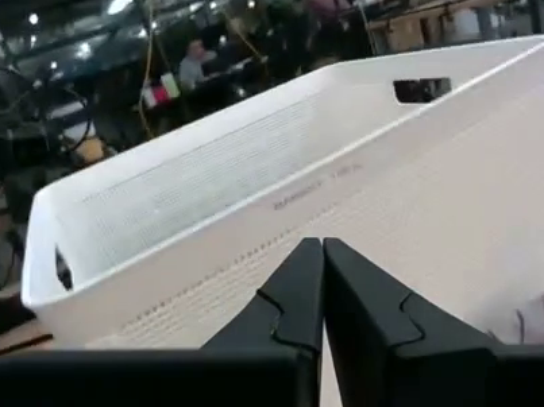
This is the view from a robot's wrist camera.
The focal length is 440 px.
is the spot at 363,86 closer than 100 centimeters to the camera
Yes.
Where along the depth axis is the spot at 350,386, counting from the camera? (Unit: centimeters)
~8.1 centimeters.
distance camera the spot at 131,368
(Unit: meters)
~0.035 meters.
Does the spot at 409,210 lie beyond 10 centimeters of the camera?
Yes.
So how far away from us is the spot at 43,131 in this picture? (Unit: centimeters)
~57.8 centimeters.
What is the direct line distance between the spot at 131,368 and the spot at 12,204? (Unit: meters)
~0.582 meters.
